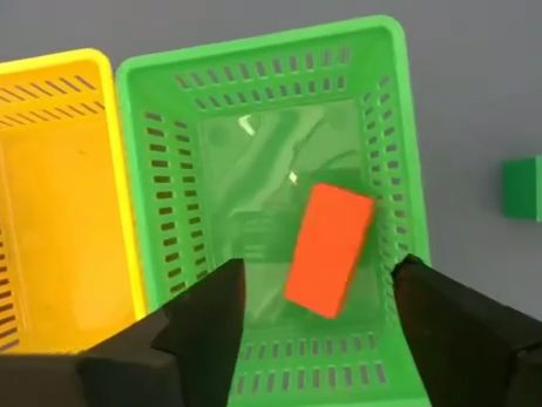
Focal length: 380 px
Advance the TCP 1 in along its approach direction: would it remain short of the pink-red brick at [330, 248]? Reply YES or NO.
YES.
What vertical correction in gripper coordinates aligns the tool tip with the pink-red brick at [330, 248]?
Go 0.9 in down.
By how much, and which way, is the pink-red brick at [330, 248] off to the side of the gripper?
Looks like 0.5 in to the right.
